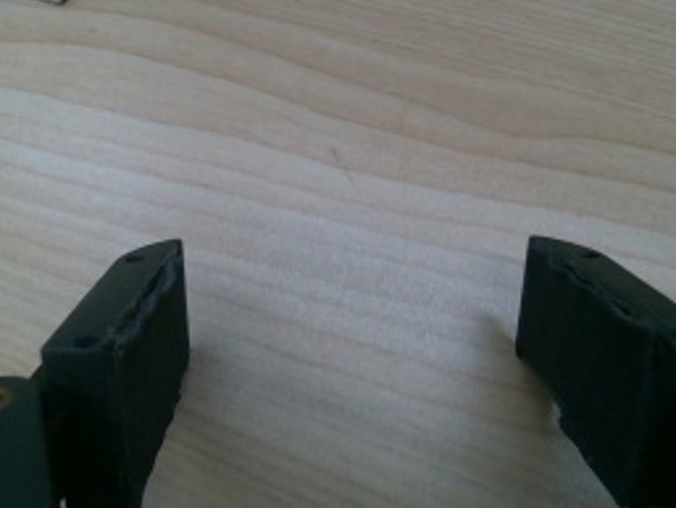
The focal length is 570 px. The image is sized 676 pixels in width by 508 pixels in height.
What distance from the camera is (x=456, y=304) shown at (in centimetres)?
11.4

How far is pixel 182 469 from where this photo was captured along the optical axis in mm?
96

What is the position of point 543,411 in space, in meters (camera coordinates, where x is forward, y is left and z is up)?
(0.104, -0.036, -0.028)

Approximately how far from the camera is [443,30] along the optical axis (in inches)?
5.98

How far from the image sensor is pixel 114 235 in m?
0.117

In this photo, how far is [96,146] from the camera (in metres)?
0.129

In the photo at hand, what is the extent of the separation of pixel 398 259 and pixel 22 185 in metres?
0.084

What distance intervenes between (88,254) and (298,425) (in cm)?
5.6

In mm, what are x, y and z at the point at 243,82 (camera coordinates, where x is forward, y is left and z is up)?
(140, 24, 43)

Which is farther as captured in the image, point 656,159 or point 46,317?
point 656,159

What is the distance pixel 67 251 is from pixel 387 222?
0.067 m

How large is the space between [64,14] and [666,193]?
15.7 centimetres

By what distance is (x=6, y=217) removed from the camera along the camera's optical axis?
0.118 metres

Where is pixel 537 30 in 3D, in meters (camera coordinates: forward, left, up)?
(0.153, -0.053, 0.060)

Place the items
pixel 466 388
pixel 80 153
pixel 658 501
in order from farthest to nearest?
pixel 80 153 → pixel 466 388 → pixel 658 501

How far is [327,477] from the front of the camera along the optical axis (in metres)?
0.097

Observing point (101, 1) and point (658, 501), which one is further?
point (101, 1)

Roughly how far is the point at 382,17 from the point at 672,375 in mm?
120

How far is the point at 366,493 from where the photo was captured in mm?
96

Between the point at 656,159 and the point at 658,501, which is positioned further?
the point at 656,159

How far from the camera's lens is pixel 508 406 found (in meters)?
0.104

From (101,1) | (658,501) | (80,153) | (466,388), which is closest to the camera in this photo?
(658,501)

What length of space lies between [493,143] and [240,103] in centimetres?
6.0
